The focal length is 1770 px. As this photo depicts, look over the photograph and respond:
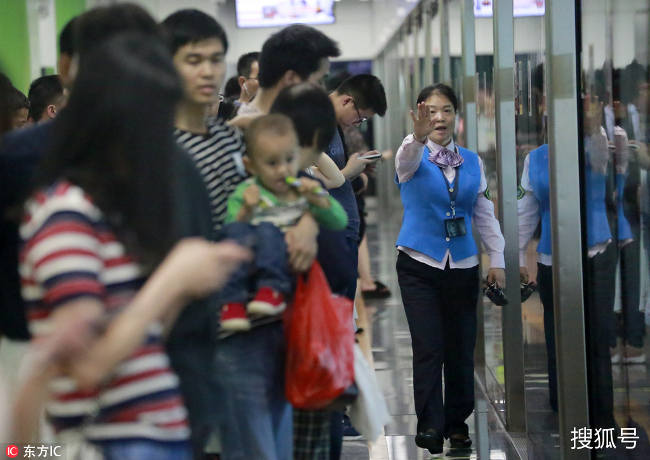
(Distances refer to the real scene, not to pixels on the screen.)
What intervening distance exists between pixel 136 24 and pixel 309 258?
1.46m

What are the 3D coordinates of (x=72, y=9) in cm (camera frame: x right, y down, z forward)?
(-369, -321, 2577)

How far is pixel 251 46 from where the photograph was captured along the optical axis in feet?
125

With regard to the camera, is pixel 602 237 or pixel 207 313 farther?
pixel 602 237

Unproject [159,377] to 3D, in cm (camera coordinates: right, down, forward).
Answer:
(-28, 25, 304)

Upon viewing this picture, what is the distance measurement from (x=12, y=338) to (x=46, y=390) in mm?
1319

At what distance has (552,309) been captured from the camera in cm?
766

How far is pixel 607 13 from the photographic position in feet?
21.1

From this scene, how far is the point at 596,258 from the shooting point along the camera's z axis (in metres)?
6.96

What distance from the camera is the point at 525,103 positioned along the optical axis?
854 centimetres

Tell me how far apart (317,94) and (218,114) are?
11.0 feet

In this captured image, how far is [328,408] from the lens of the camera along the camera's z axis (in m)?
5.27

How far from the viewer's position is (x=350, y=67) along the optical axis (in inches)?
1791

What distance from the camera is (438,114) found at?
29.0 ft

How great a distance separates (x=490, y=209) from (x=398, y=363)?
4.02 m

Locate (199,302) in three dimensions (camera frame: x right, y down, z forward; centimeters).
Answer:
(-24, 14, 344)

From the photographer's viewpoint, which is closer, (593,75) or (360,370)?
(360,370)

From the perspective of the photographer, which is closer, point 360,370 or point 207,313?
point 207,313

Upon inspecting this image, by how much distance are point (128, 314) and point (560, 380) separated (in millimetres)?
4606

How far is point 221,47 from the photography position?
4.96 metres

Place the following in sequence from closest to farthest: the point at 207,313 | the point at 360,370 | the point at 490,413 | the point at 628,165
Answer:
1. the point at 207,313
2. the point at 360,370
3. the point at 628,165
4. the point at 490,413

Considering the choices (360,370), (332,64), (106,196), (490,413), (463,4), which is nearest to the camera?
(106,196)

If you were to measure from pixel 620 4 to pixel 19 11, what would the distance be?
1607 centimetres
